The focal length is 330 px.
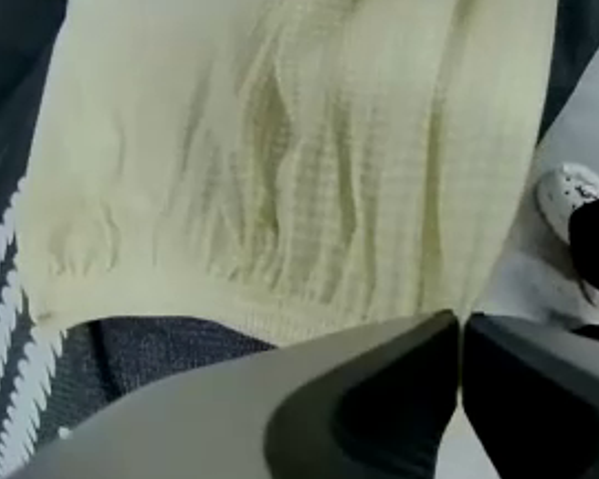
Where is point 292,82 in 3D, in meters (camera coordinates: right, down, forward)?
(-0.008, -0.083, 0.174)

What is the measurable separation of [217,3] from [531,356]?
271 mm

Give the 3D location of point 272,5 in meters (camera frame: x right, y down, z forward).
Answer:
(-0.028, -0.144, 0.191)

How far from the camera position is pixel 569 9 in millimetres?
147

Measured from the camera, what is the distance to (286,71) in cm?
17.7

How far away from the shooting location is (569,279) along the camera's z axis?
414 millimetres

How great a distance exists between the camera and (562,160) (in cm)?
42.6

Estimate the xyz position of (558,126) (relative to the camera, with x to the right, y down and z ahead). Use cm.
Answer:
(43.6, -18.4, 43.2)

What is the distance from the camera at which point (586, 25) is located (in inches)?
5.70

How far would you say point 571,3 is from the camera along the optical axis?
0.145 m

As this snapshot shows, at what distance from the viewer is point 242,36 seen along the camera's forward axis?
0.649 ft

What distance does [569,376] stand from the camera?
58 millimetres

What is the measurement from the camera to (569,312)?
40.9cm
